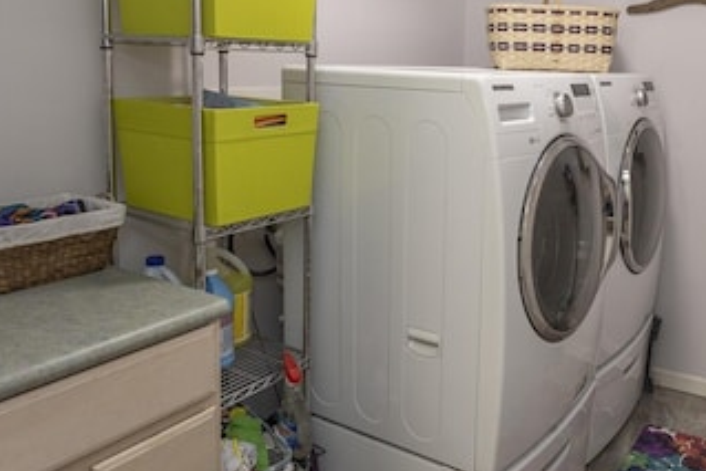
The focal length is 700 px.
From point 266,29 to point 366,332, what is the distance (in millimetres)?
852

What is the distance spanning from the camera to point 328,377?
2142 millimetres

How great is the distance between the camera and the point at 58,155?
6.11ft

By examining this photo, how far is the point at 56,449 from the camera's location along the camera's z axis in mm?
1285

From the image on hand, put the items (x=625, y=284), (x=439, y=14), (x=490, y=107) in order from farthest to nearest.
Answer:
(x=439, y=14)
(x=625, y=284)
(x=490, y=107)

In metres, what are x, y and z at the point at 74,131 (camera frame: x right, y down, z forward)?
(-0.67, -0.27, 1.88)

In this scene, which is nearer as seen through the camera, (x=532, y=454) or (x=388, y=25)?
(x=532, y=454)

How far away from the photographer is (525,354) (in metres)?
1.79

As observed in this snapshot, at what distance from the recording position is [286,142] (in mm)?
1815

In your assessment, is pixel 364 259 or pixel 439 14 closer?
pixel 364 259

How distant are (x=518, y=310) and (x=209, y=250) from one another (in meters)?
0.85

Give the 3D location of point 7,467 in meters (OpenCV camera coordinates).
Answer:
(-0.50, 0.34, 1.23)

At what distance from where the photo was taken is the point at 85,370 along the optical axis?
1.30 m

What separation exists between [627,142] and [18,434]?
181cm

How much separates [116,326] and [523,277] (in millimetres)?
898

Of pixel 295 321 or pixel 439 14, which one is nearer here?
pixel 295 321

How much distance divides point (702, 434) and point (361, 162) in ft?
5.91

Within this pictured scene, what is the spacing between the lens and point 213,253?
204 centimetres

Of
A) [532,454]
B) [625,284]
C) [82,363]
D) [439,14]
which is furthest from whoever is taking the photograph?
[439,14]

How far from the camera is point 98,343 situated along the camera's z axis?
1309 millimetres

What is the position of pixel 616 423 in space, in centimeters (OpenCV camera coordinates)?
(99, 70, 257)

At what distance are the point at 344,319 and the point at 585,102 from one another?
948 mm

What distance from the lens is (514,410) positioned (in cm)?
180
